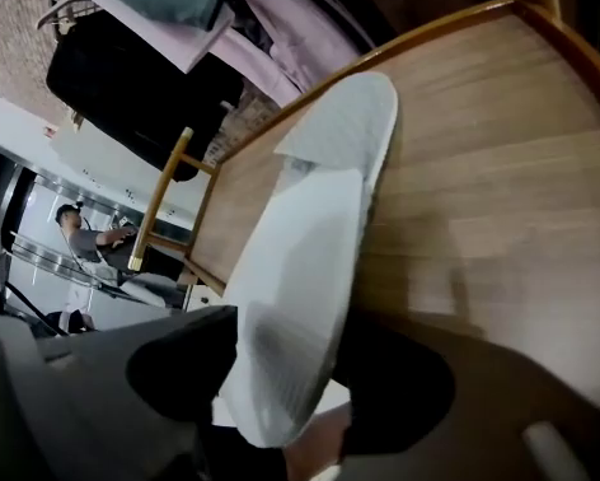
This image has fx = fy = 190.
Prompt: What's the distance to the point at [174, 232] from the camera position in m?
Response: 2.119

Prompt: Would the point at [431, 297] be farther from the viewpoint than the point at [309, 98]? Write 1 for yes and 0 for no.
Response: 0

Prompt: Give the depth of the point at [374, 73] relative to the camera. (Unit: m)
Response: 0.142

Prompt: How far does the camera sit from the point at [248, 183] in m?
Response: 0.305

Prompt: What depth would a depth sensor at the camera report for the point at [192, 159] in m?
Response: 0.449

